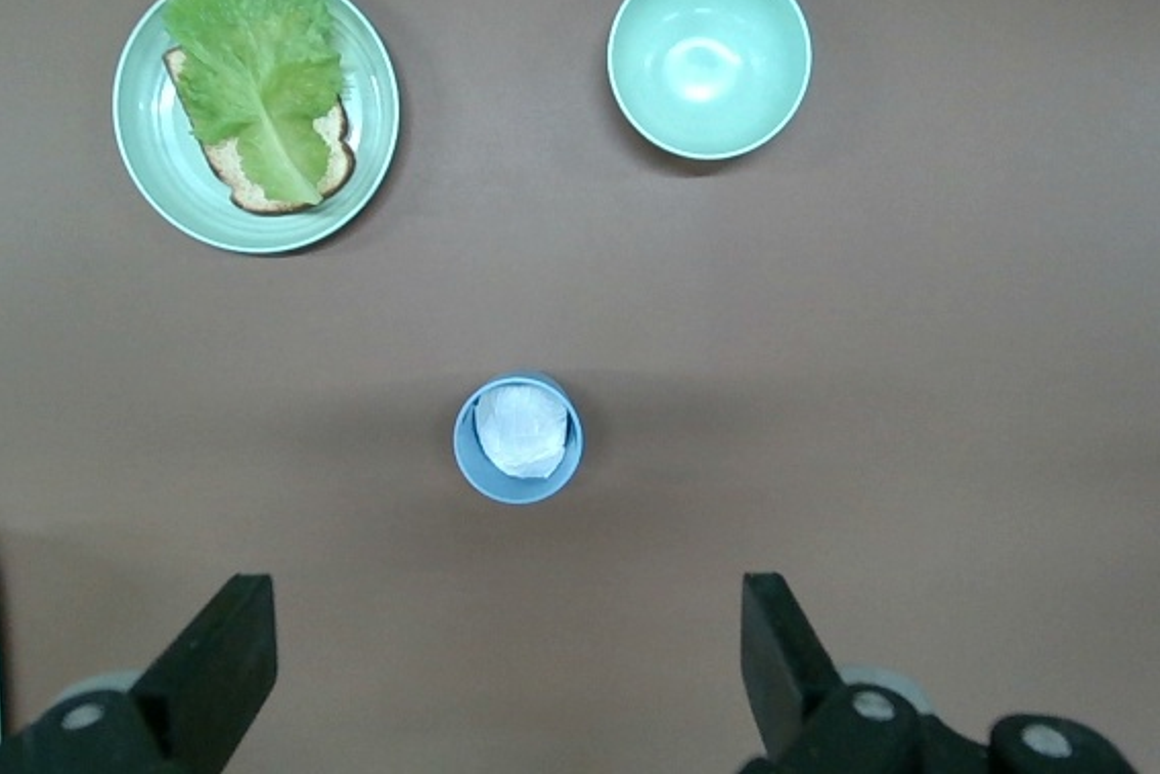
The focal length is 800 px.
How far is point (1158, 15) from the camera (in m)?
0.576
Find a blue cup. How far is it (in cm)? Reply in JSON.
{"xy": [506, 488], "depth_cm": 54.2}
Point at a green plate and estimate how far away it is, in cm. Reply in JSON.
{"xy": [166, 160], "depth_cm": 56.7}
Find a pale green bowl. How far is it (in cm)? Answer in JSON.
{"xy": [710, 56], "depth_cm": 56.6}
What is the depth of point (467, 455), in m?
0.549
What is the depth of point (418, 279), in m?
0.584
